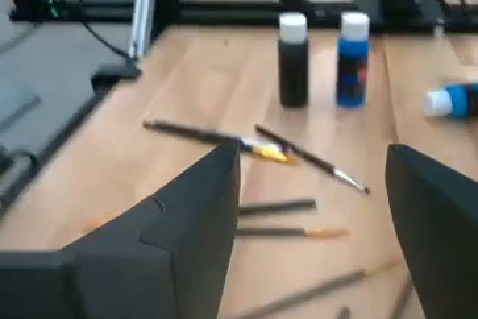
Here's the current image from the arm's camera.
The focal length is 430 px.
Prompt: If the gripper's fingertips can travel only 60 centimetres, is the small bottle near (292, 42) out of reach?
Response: Nope.

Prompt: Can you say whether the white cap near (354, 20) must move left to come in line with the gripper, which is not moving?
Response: Yep.

